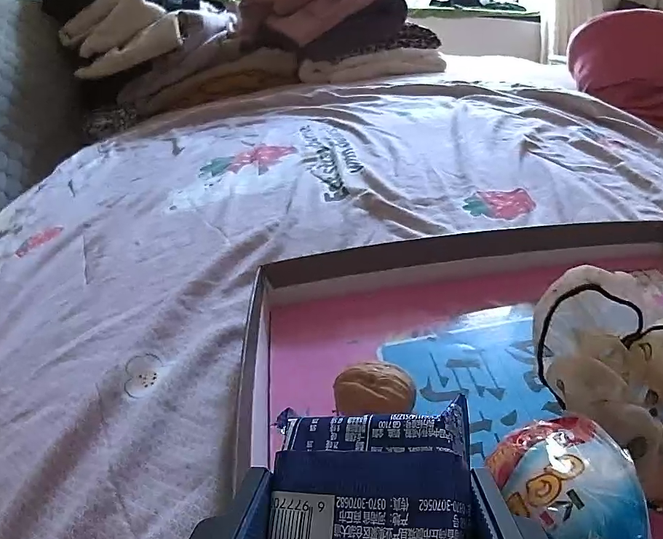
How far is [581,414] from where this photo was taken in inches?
5.24

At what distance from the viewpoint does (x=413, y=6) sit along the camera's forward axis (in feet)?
8.26

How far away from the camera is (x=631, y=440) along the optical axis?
12.4 centimetres

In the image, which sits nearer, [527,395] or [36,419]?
[527,395]

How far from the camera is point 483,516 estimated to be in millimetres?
83

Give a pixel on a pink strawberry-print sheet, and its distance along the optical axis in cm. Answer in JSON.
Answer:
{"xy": [89, 300], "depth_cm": 31.5}

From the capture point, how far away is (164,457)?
185mm

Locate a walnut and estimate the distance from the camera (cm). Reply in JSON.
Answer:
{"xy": [374, 384], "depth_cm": 17.7}

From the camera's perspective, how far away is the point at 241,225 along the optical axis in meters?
0.38

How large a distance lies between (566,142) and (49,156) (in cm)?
104.8

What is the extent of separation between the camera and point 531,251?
0.907 ft

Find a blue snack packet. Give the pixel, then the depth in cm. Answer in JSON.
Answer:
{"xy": [374, 525], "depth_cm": 9.0}

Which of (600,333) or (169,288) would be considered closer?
(600,333)

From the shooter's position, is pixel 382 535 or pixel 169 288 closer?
pixel 382 535

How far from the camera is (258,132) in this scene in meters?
0.62

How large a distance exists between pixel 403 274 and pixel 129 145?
0.65 m

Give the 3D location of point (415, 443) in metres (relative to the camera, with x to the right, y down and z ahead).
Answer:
(0.020, 0.041, 0.101)

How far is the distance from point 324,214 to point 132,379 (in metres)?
0.21

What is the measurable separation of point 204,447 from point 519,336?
0.17 m

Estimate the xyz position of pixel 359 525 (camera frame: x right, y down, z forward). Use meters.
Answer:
(0.006, 0.058, 0.091)

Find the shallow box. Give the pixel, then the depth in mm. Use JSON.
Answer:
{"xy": [252, 329], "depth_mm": 225}
